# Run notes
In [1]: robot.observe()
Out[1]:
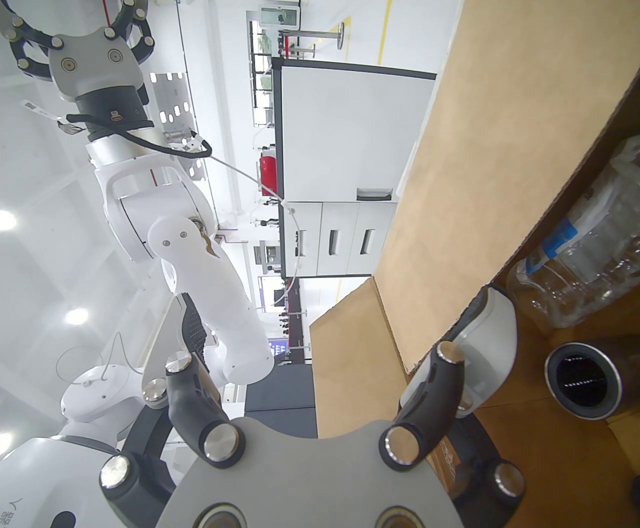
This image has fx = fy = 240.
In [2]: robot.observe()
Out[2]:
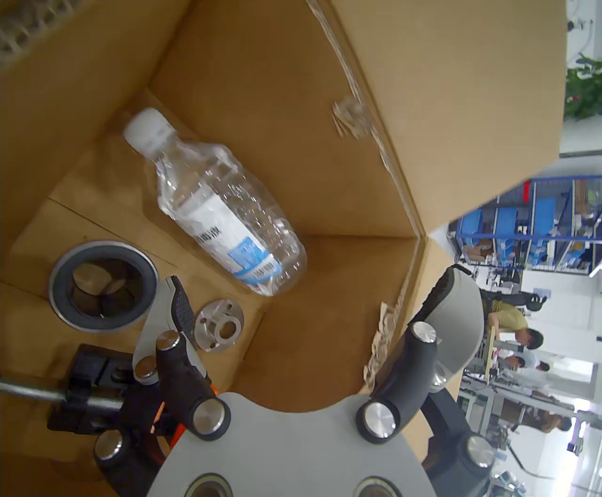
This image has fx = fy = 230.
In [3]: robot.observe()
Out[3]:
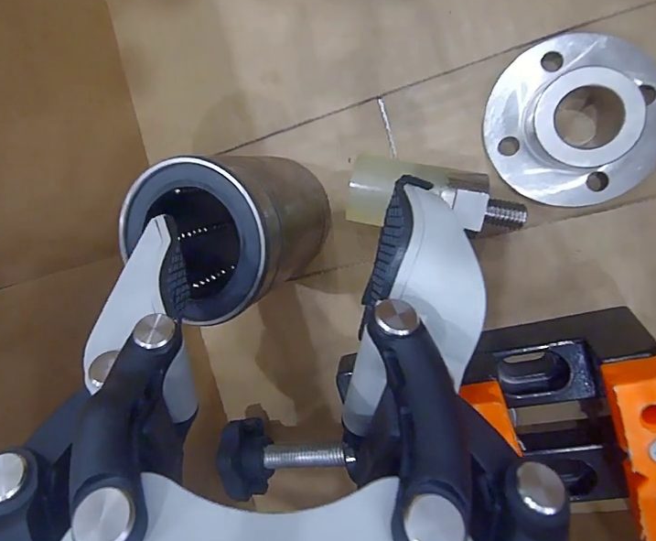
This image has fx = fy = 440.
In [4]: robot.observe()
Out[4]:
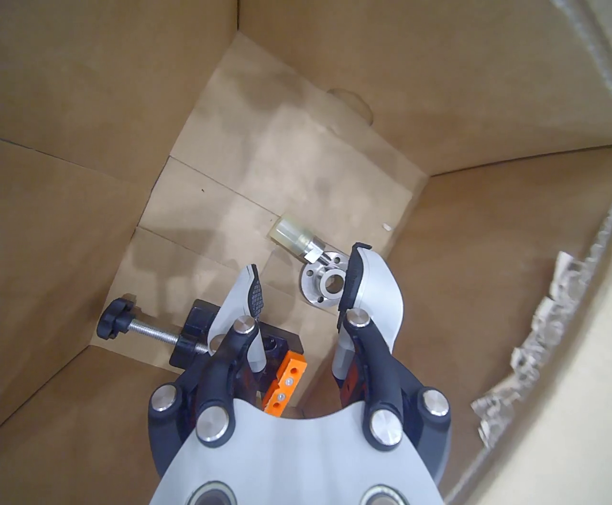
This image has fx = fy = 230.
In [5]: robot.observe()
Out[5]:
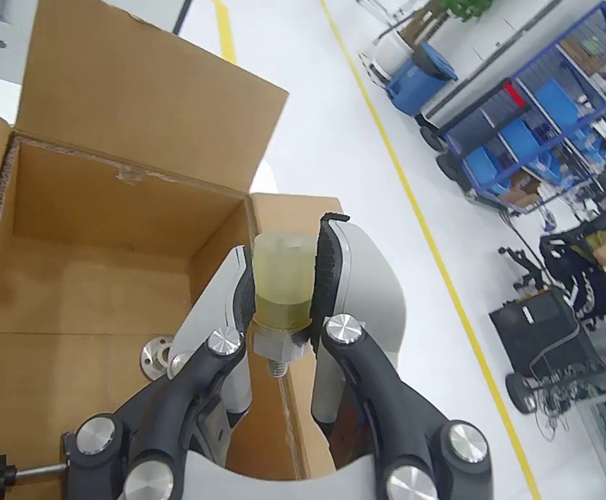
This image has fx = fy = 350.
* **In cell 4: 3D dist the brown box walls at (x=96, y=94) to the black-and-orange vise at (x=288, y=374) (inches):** 8.2
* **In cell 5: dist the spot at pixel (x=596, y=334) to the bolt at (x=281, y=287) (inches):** 121.8
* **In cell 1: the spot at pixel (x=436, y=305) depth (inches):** 6.5
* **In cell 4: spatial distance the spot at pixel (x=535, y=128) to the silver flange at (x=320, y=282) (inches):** 7.4
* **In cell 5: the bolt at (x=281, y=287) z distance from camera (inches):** 4.4
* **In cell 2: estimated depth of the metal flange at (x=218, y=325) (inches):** 9.3
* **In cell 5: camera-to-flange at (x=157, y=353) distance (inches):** 16.0
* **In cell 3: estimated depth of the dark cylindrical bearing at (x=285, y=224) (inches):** 5.4
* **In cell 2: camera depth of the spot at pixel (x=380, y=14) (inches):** 4.3
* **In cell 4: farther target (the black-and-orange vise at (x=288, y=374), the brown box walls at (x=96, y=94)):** black-and-orange vise
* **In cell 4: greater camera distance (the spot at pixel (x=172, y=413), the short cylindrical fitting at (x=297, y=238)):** short cylindrical fitting at (x=297, y=238)
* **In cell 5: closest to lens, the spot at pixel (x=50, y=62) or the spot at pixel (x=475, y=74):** spot at pixel (x=50, y=62)
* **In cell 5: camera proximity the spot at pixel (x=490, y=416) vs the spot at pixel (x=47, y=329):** spot at pixel (x=47, y=329)
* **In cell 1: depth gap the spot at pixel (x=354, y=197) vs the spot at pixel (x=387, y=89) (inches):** 7.1
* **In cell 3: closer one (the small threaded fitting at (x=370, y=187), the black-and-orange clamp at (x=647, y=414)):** black-and-orange clamp
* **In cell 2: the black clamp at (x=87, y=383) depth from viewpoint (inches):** 6.4
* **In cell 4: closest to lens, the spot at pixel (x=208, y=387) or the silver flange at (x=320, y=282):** spot at pixel (x=208, y=387)
